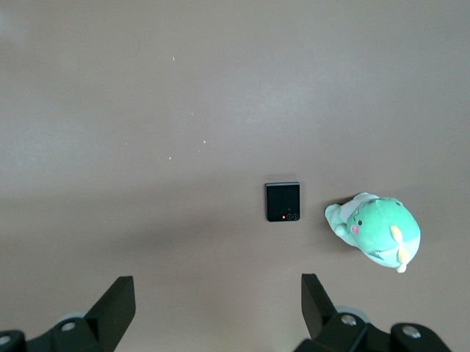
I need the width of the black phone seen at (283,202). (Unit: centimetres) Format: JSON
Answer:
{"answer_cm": 7.2}
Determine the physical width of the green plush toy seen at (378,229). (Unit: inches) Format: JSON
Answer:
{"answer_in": 4.0}
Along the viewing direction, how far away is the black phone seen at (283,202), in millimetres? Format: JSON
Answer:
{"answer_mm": 596}
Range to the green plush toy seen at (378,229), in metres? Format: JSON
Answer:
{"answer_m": 0.437}
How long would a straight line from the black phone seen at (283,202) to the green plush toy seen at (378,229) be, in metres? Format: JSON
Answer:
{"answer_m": 0.203}
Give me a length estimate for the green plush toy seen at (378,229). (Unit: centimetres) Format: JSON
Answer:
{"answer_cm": 15.1}
